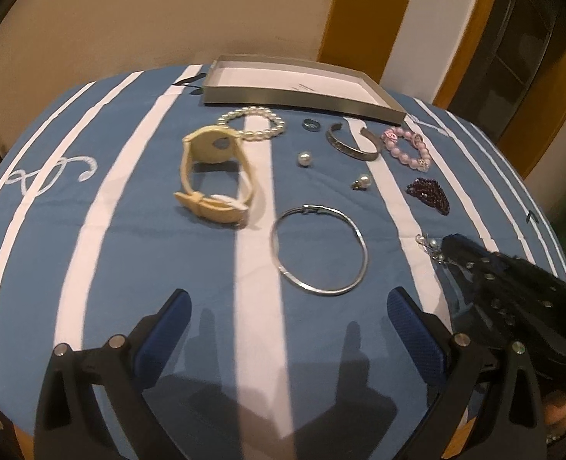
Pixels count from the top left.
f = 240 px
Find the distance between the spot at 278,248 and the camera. About 16.1cm.
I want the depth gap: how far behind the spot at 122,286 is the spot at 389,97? About 20.9cm.
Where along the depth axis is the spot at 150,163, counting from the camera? About 19.1cm.
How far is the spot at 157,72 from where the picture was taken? About 34.1cm.
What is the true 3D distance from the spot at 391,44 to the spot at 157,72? About 51.1cm.
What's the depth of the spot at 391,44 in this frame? About 37.1cm.
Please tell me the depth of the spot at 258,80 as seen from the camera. About 33.5cm.
